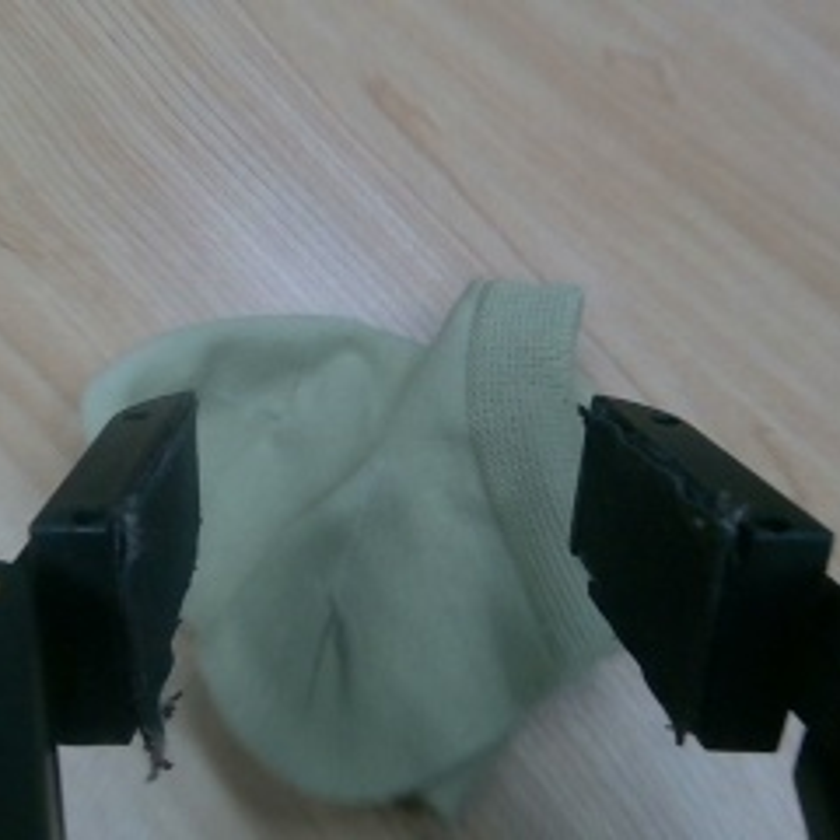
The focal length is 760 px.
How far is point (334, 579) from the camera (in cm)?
12.8
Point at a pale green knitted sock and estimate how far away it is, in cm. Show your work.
Location: (393, 621)
Endpoints: (327, 321), (395, 795)
Size in the image = √((395 − 327)² + (795 − 321)²) = 479 px
True size ≈ 8.1 cm
Distance from the camera = focal length × true size ÷ size in the image = 760 × 8.1 ÷ 479 = 12.9 cm
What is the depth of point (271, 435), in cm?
14.5
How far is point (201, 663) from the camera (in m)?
0.12
